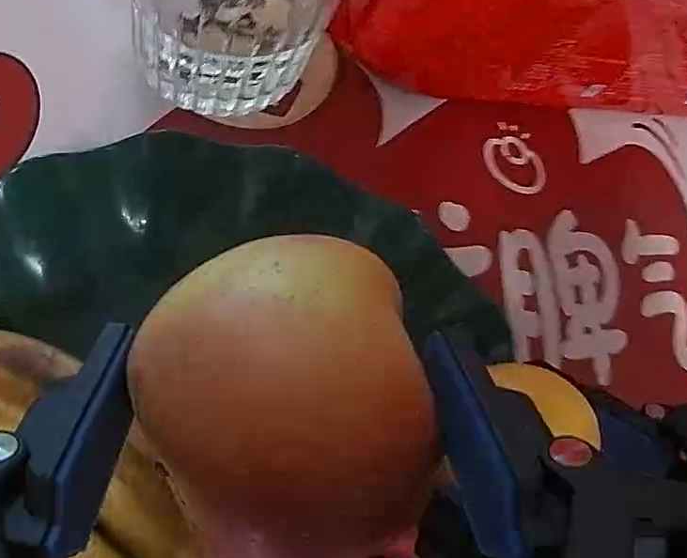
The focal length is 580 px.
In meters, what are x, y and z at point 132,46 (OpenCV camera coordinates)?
(-0.088, -0.097, 0.217)

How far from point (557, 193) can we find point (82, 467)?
9.73 inches

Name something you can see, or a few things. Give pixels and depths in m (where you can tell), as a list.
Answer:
- dark green plate (89, 213): 0.173 m
- reddish-yellow apple (283, 398): 0.095 m
- ribbed glass (233, 3)

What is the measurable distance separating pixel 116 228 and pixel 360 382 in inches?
4.53

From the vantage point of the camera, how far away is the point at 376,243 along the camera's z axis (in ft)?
0.666

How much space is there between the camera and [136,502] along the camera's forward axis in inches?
5.46

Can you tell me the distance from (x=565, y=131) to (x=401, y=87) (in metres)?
0.096

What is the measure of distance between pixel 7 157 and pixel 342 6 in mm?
158

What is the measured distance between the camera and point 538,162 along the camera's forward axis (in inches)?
10.61

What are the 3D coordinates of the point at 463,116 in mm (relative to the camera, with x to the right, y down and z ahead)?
(58, -75, 262)

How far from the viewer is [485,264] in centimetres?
24.4

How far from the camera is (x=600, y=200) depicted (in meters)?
0.277

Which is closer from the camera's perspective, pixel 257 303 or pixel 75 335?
pixel 257 303

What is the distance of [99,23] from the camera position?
0.706 feet

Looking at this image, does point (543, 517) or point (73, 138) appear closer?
point (543, 517)

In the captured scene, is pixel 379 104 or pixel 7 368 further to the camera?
pixel 379 104

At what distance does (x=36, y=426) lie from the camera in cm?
8.4

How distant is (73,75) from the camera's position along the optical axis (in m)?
0.206
